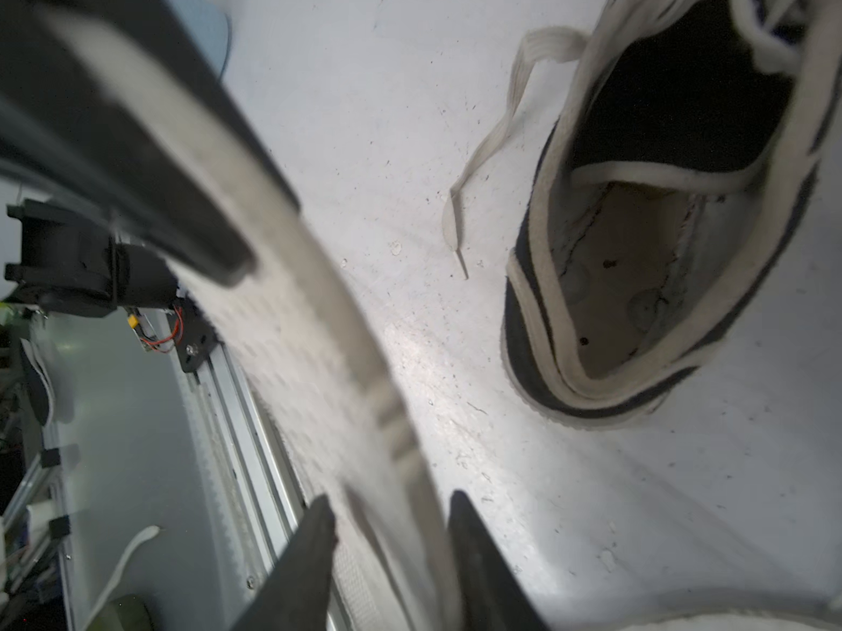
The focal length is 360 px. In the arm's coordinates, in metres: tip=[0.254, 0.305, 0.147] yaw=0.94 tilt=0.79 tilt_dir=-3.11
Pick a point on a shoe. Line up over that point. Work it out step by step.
Shoe: pixel (675, 184)
Where the gripper would land: (509, 433)
Gap right in the image: about 0.075 m
Gap up in the image: about 0.096 m
Image right, in the arm's axes = (cos(yaw), sin(yaw)) = (cos(0.94), sin(0.94)) = (0.590, 0.808)
Image up, in the arm's axes = (-sin(yaw), cos(yaw)) = (-0.808, 0.590)
Move = gap right * image right + gap up * image up = 0.075 * (0.590, 0.808) + 0.096 * (-0.808, 0.590) = (-0.033, 0.117) m
Goal = tip + move = (0.254, 0.305) + (-0.033, 0.117) = (0.221, 0.422) m
Distance to move = sqrt((-0.033)^2 + 0.117^2) = 0.122 m
Lined up before the move (within 0.02 m)? 0.122 >= 0.02, so no
